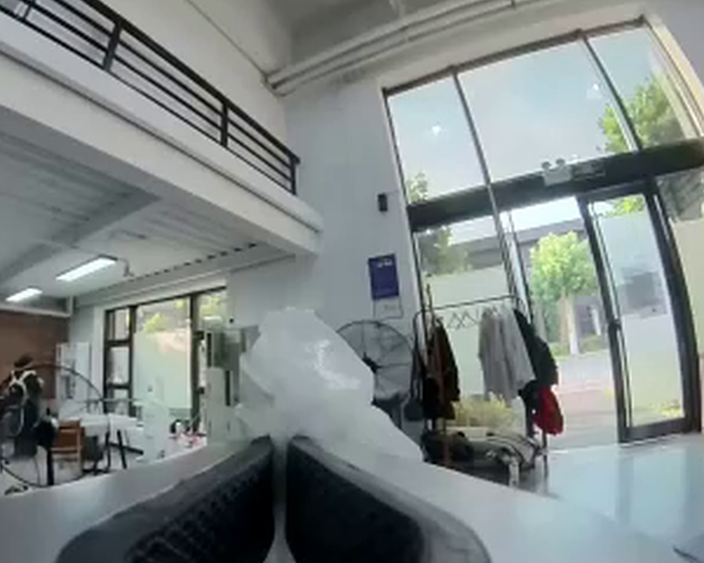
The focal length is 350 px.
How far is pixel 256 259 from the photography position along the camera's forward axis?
4334 millimetres

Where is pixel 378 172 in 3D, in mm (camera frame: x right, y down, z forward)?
(326, -1236, 3977)

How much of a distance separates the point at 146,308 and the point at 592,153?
6626 mm

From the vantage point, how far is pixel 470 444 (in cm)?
299.5

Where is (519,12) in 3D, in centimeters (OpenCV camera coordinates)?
(211.7, -313.1, 353.4)

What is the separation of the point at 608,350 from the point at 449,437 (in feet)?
5.686

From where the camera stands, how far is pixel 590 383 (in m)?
3.135

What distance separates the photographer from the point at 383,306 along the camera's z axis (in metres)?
3.692

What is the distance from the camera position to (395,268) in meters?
3.716

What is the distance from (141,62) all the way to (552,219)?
13.379ft

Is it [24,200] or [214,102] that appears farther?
[214,102]

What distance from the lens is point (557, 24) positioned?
3463 mm

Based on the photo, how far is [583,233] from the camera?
3.370 meters

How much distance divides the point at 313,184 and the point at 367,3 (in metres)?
2.785

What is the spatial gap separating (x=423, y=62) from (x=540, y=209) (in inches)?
88.72

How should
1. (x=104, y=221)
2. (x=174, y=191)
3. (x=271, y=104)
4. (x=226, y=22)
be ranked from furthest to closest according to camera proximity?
(x=271, y=104), (x=226, y=22), (x=104, y=221), (x=174, y=191)

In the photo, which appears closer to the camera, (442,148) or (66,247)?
(66,247)

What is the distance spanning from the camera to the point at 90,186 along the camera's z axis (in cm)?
234.8

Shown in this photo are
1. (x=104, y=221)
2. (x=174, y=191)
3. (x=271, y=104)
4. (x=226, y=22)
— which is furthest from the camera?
(x=271, y=104)

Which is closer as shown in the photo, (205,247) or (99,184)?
(99,184)

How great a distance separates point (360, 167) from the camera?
4.076m

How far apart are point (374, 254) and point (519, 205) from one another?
1616mm

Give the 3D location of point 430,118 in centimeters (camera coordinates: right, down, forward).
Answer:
(99.6, -196.0, 411.9)
